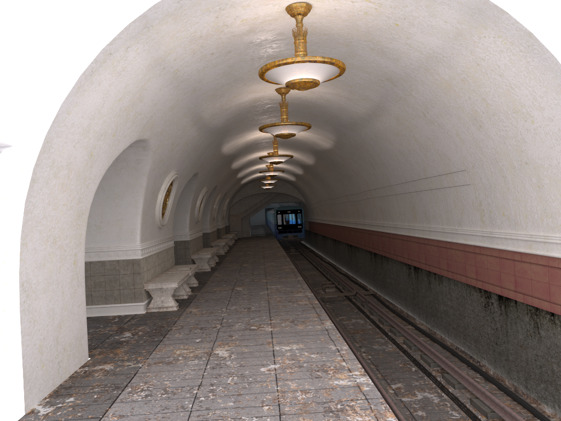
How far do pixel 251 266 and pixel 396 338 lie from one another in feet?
21.1

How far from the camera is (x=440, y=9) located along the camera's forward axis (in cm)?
502

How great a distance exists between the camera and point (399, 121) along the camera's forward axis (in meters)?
8.79

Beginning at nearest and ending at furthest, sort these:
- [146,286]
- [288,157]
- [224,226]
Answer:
[146,286] → [288,157] → [224,226]

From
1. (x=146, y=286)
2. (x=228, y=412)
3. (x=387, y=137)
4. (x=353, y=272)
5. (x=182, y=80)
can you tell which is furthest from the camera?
(x=353, y=272)

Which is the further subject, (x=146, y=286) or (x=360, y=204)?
(x=360, y=204)

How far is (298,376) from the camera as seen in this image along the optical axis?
16.0 feet

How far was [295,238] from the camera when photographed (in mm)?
36609

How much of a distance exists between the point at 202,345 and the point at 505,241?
14.4 feet

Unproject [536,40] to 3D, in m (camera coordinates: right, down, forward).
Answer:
(2.39, -1.58, 4.54)

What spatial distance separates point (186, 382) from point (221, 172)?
13203 millimetres

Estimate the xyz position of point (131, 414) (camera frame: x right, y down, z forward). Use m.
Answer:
(-1.28, 1.75, 4.16)

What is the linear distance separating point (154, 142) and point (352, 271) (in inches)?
507

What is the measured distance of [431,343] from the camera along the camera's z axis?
9417mm

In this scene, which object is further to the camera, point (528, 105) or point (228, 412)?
point (528, 105)

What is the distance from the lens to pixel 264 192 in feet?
110

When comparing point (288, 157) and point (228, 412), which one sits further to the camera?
point (288, 157)

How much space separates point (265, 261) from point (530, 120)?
1206 centimetres

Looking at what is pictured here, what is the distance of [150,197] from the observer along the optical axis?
903 centimetres

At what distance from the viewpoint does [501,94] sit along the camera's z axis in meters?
5.64

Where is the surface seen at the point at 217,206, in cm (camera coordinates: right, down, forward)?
(-296, -19, 2276)

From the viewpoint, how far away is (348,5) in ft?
18.1

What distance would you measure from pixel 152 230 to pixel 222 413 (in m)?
6.01
